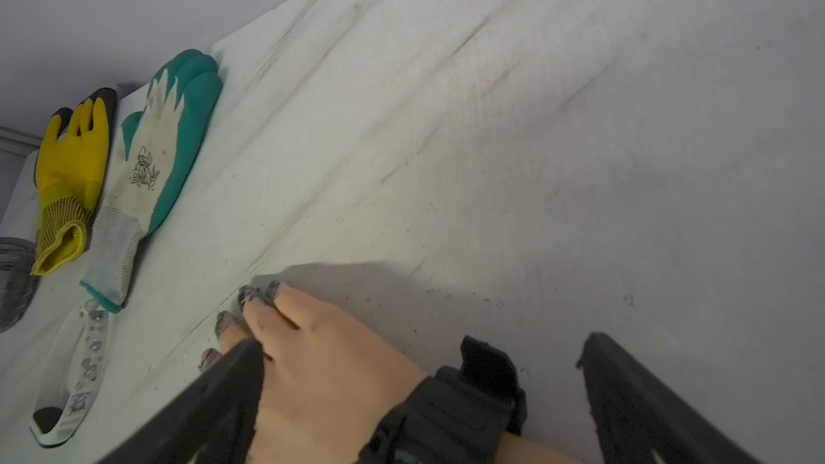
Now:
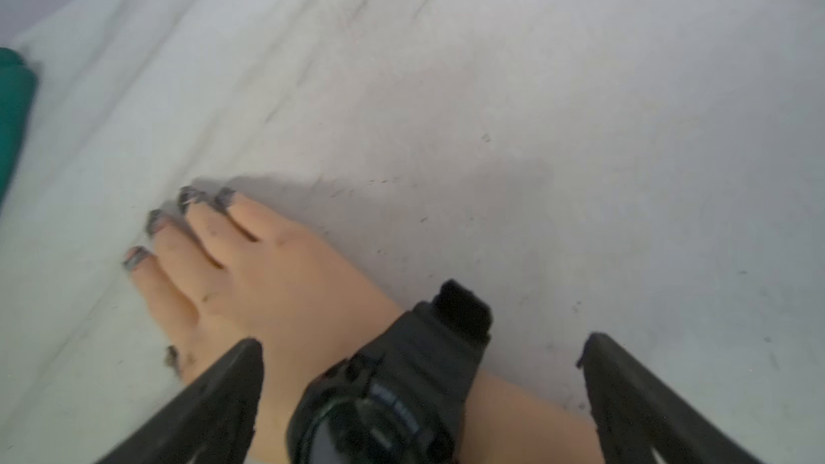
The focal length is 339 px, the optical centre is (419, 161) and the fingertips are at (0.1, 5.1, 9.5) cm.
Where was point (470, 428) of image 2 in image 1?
out of view
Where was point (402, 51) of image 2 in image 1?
[539, 146]
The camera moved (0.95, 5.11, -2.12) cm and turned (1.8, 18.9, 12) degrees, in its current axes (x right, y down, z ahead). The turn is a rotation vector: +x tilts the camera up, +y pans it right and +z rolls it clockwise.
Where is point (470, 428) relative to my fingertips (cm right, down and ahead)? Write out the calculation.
In image 1: out of view, so can't triangulate
Depth by eye ~ 10.2 cm
Right of the camera ~ 1.6 cm
Down from the camera ~ 7.5 cm
From the fingertips = (right, down, depth) - fingertips = (1.6, 7.5, 10.2) - (0.1, 5.1, 9.5) = (1.5, 2.4, 0.7) cm
Would the fingertips close on that exact spot? no
